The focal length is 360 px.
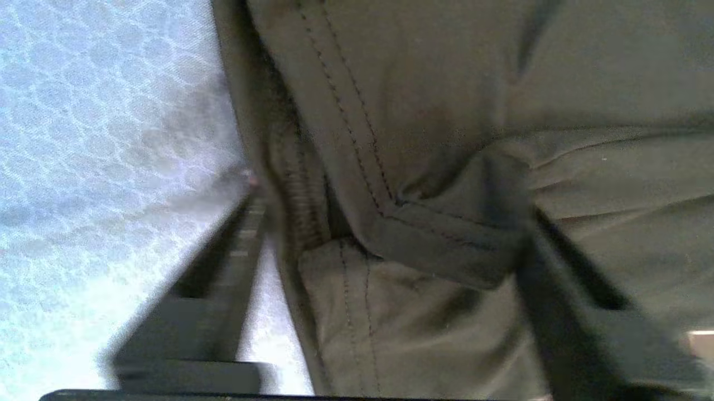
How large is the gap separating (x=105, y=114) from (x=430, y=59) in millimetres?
100

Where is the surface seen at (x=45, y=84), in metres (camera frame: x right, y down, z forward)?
(-0.084, -0.033, 0.097)

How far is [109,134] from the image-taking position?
105 mm

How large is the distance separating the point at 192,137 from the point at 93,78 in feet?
0.095

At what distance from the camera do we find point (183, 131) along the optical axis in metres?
0.111

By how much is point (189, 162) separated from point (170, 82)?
2.4 centimetres

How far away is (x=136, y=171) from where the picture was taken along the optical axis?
0.111m

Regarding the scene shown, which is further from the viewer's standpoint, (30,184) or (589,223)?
(589,223)

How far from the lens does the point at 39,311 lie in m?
0.115

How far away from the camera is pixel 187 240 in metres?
0.121

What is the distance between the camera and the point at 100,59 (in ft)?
0.321

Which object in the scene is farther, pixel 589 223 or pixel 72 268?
pixel 589 223

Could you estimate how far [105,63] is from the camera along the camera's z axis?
9.9cm

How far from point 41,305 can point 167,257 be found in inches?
1.59

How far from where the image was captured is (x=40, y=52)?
0.094 m

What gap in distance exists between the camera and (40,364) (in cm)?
12.0

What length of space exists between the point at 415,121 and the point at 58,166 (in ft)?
0.361

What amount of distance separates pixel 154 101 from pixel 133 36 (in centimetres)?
1.8

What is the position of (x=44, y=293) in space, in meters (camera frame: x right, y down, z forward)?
(-0.099, 0.028, 0.114)

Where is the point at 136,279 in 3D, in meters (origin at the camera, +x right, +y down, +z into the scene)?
(-0.074, 0.025, 0.120)

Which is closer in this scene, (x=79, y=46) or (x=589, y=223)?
(x=79, y=46)
